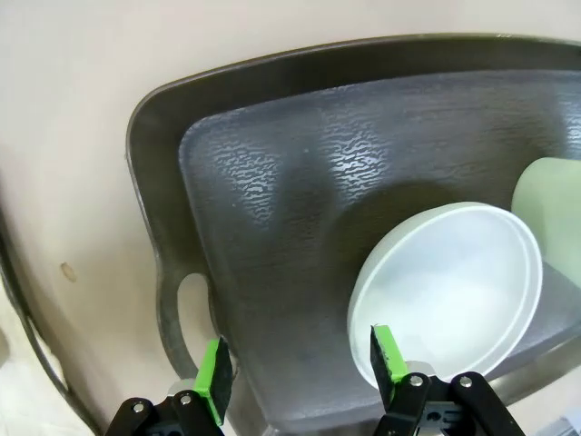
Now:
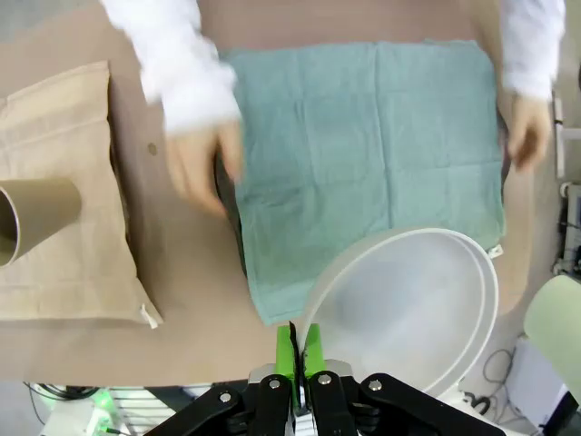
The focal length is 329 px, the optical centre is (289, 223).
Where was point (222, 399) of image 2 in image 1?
on the gripper
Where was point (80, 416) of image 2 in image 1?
out of view
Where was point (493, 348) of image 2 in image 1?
hidden
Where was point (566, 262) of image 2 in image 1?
out of view
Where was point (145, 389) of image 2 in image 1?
out of view
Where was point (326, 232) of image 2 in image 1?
hidden
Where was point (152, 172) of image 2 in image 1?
[79, 307]
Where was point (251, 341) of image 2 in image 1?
out of view
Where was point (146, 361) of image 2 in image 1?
out of view
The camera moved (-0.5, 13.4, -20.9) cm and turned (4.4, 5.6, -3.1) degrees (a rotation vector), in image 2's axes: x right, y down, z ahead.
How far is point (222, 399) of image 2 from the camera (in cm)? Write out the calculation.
Same point in image 1: it moves with the camera, so can't triangulate
Depth by eye ≈ 9.6 cm
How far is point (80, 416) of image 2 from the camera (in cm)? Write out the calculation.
Same point in image 1: out of view, so can't triangulate
Depth by eye ≈ 54.6 cm
